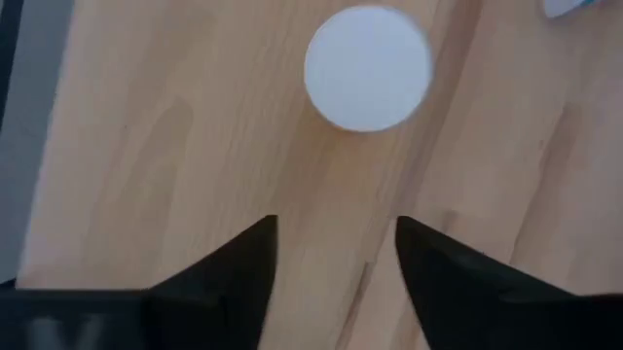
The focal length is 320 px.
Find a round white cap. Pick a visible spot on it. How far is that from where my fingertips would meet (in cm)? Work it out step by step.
Where the fingertips would meet: pixel (343, 233), depth ≈ 11.0 cm
Round white cap: pixel (367, 67), depth ≈ 9.9 cm
Forward = object depth - fingertip depth = 9.9 - 11.0 = -1.1 cm
Right of the fingertips ≈ 0.7 cm
Down from the fingertips ≈ -5.4 cm
Distance = sqrt(forward^2 + right^2 + down^2) = sqrt((-1.1)^2 + 0.7^2 + (-5.4)^2) = 5.6 cm
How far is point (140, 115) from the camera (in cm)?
17.9
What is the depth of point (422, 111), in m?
0.32
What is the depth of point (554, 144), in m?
0.32
